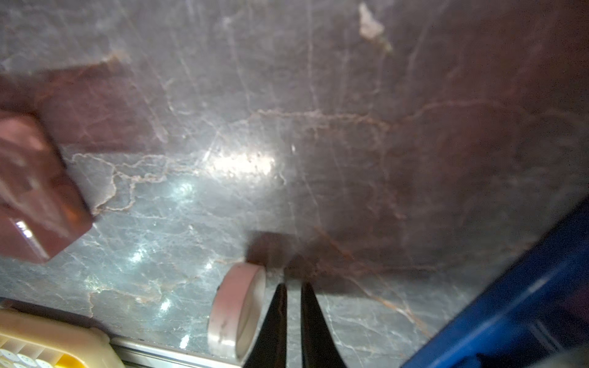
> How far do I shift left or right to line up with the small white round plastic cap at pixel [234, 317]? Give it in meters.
About 0.020 m to the left, I think.
